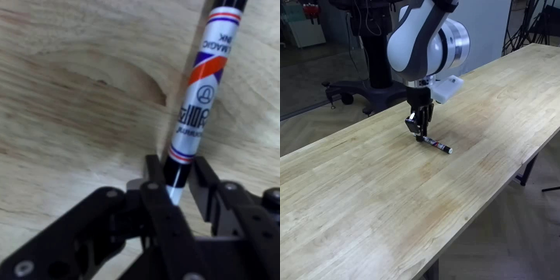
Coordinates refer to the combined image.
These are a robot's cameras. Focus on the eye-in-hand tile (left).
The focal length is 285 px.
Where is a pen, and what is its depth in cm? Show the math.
Location: (201, 85)
Opposite edges: (185, 94), (212, 103)
Size in pixels = sqrt((212 - 185)^2 + (103 - 94)^2) = 28 px
Physical size ≈ 1.5 cm
Depth = focal length * physical size / size in pixels = 285 * 1.5 / 28 = 15.3 cm
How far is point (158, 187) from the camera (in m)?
0.127
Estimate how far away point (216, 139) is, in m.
0.170
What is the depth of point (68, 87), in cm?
15.3
